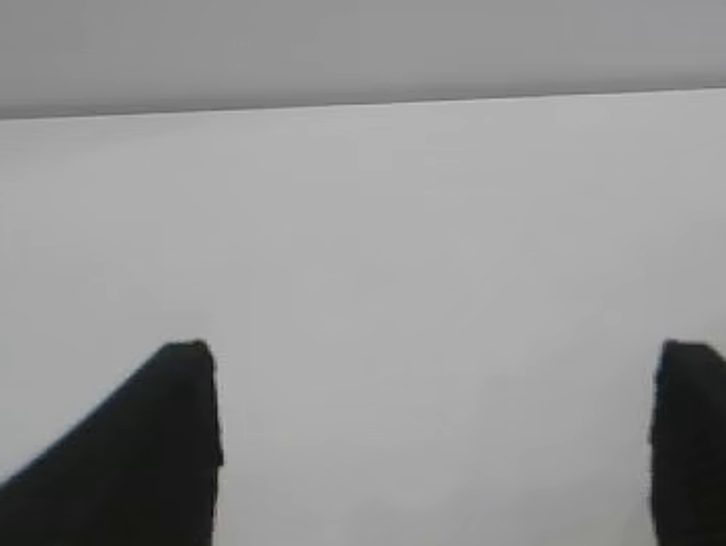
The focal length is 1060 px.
Q: Relative to point (530,421), how far back does point (68,216) sit?
a) 21.8 centimeters
b) 12.6 centimeters
c) 7.3 centimeters
d) 4.2 centimeters
A: c) 7.3 centimeters
Q: What depth would a depth sensor at the camera report for point (509,304)?
a) 28.3 centimeters
b) 42.9 centimeters
c) 18.6 centimeters
d) 12.3 centimeters
A: b) 42.9 centimeters
Q: In this picture, how far from the camera is point (66,134)?
a) 50.0 centimeters
b) 33.6 centimeters
A: a) 50.0 centimeters
Q: Point (382,499): more than 20 centimeters from the lens or not?
a) No
b) Yes
A: b) Yes
Q: the depth at point (620,368)?
a) 167.5 centimeters
b) 82.4 centimeters
c) 40.6 centimeters
d) 340.3 centimeters
A: c) 40.6 centimeters
